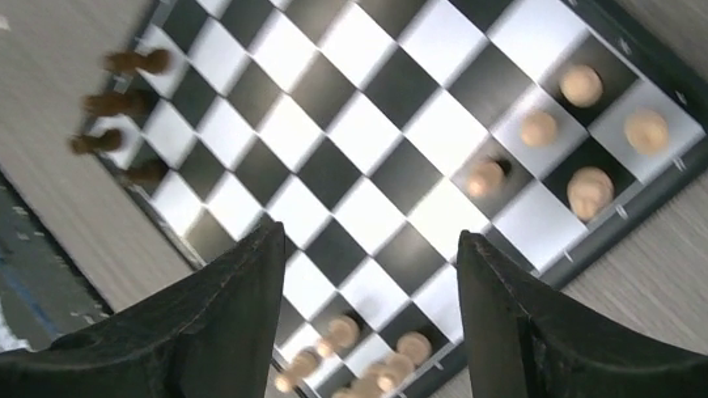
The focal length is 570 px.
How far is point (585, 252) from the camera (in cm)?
26.5
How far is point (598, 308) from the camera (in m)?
0.28
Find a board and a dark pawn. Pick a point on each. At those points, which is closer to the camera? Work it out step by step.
Board: pixel (357, 77), depth ~ 29.5 cm
Dark pawn: pixel (107, 142), depth ~ 36.4 cm
Depths: 29.5 < 36.4
Closer: board
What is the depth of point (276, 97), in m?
0.32
